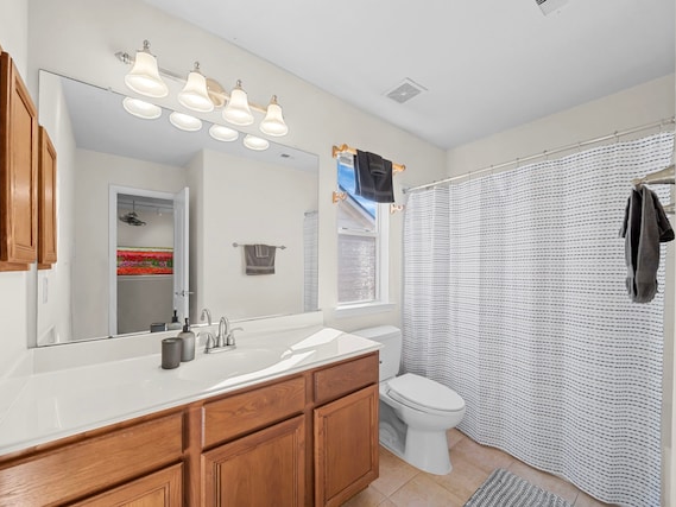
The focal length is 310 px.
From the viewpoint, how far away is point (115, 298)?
1.32 metres

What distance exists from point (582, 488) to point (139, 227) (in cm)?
272

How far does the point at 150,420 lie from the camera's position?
3.05 feet

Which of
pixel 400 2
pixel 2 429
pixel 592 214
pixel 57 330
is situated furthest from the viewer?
pixel 592 214

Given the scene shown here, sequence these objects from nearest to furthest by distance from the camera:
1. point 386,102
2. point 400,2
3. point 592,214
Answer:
1. point 400,2
2. point 592,214
3. point 386,102

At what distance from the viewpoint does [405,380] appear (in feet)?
7.10

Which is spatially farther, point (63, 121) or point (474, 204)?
point (474, 204)

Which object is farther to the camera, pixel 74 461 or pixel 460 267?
pixel 460 267

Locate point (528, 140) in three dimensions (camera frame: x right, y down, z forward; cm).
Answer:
(155, -93, 261)

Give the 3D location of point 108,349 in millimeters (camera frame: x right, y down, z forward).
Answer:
(-990, 414, 1278)

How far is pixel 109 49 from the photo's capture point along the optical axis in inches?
51.3

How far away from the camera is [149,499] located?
923 mm

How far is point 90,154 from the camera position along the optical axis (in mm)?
1283

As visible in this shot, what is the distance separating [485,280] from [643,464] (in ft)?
3.86

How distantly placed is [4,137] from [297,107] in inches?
58.5

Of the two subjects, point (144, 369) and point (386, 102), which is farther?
point (386, 102)

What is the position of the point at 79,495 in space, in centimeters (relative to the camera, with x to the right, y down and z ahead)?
(-72, 67, 82)

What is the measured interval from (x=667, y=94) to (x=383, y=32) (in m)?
1.84

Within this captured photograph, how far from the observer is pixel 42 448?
0.77 metres

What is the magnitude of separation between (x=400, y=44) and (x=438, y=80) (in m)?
0.44

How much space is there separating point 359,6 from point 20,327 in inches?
76.1

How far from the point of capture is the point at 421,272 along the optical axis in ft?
8.60

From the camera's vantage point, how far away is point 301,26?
5.15 ft
